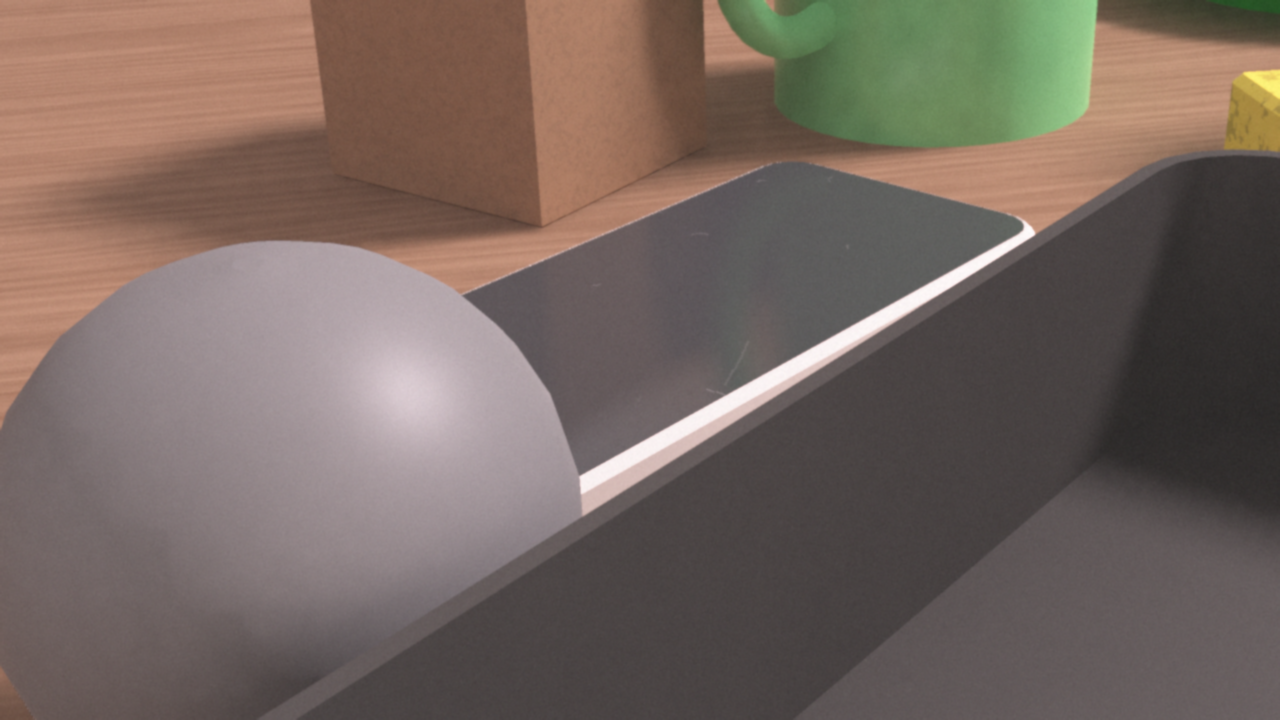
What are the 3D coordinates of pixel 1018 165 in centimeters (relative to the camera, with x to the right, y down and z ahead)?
(8.8, -4.5, 38.2)

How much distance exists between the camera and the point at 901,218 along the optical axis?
13.13 inches

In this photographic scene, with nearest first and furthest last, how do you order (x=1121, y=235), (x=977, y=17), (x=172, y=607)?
(x=172, y=607)
(x=1121, y=235)
(x=977, y=17)

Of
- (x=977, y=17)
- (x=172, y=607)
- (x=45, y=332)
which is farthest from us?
(x=977, y=17)

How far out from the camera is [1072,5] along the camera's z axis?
39.2 cm

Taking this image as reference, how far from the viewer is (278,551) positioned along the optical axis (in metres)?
0.155

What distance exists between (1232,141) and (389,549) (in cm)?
25.2

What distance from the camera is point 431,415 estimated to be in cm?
16.4

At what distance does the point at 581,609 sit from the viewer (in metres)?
0.162

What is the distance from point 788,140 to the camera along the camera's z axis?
15.94 inches

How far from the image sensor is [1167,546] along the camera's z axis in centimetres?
23.2

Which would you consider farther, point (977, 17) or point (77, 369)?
point (977, 17)

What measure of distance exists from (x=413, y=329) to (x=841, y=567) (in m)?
0.064

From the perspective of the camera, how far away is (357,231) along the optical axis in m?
0.362

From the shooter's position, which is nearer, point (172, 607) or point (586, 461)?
point (172, 607)

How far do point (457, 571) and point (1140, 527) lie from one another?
117mm

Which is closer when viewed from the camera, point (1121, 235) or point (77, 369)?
point (77, 369)

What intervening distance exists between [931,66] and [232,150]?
0.175m

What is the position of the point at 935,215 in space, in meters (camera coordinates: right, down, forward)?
(0.060, -0.029, 0.334)

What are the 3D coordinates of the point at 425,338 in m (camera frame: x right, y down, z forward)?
(-0.022, -0.002, 0.170)

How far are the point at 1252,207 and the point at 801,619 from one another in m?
0.106

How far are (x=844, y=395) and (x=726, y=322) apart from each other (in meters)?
0.103

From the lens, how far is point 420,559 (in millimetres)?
160
